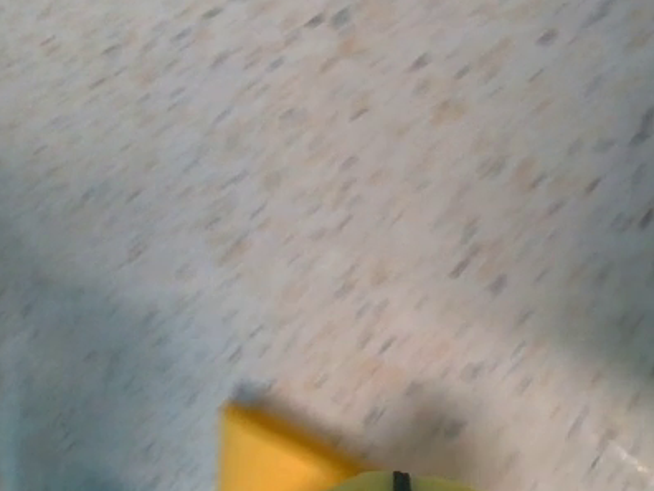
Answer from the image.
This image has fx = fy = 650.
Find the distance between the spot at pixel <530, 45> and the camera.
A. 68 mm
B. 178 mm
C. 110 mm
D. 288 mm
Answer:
C. 110 mm
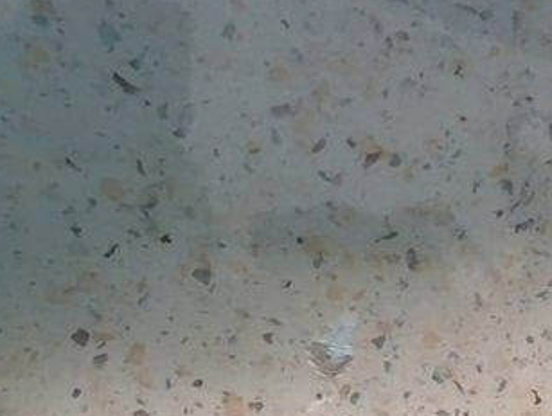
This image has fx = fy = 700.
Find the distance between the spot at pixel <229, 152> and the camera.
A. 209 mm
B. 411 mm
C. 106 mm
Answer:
C. 106 mm
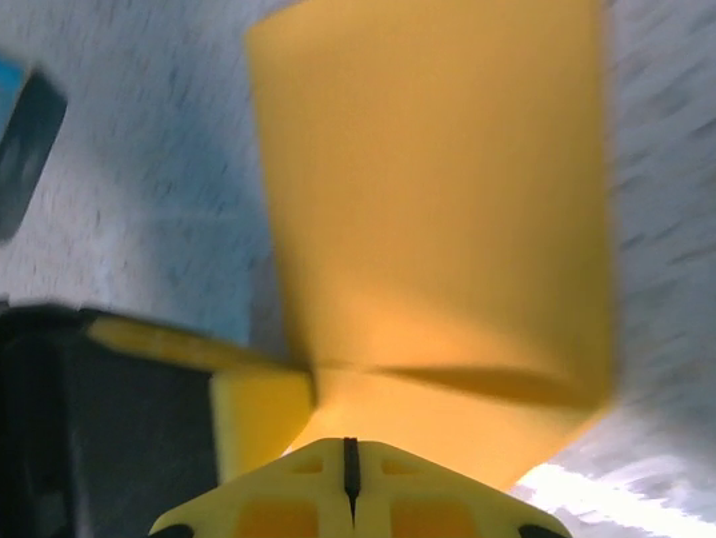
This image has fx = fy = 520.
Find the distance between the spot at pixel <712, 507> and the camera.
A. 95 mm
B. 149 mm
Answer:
A. 95 mm
